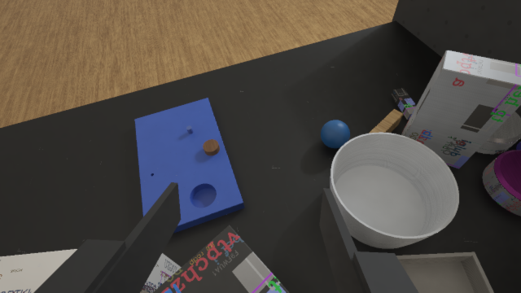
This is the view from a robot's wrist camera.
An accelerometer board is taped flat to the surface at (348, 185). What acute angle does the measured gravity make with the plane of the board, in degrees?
90 deg

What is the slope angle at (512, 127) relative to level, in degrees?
0 deg

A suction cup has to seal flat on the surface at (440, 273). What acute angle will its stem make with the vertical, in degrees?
0 deg

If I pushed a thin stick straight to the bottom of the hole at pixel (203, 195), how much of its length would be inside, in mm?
14 millimetres

